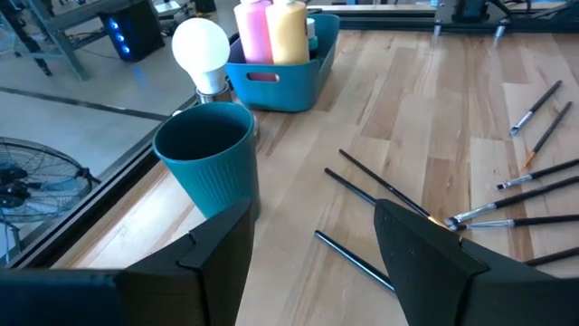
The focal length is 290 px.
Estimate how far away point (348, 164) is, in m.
0.336
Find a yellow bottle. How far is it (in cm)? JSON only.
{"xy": [286, 14], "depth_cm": 34.5}
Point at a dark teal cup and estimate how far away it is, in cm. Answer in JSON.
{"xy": [204, 141], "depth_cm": 27.7}
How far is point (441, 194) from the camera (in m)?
0.290
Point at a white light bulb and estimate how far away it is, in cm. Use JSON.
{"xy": [200, 37], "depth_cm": 29.2}
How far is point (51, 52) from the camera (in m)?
3.146
